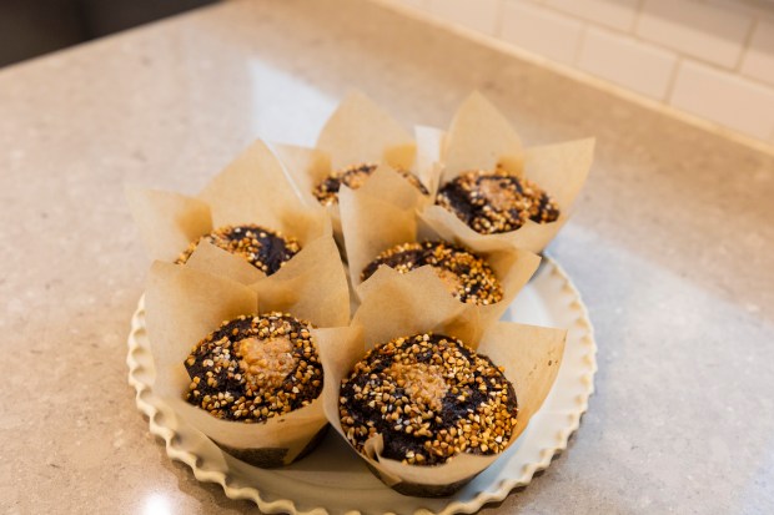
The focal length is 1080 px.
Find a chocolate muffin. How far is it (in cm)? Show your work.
Location: (427, 400)
Opposite edges: (340, 393), (516, 409)
Apparent size = √((516 - 340)² + (409 - 393)²) = 177 px
Real size ≈ 6.9 cm
Distance = focal length · real size / apparent size = 1080 · 6.9 / 177 = 42.1 cm
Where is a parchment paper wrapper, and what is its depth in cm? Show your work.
Location: (413, 318)
Opposite edges: (323, 365), (553, 380)
Apparent size = √((553 - 323)² + (380 - 365)²) = 230 px
Real size ≈ 9.4 cm
Distance = focal length · real size / apparent size = 1080 · 9.4 / 230 = 44.1 cm
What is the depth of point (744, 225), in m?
0.58
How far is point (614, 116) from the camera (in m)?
0.67
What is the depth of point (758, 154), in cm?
63.0
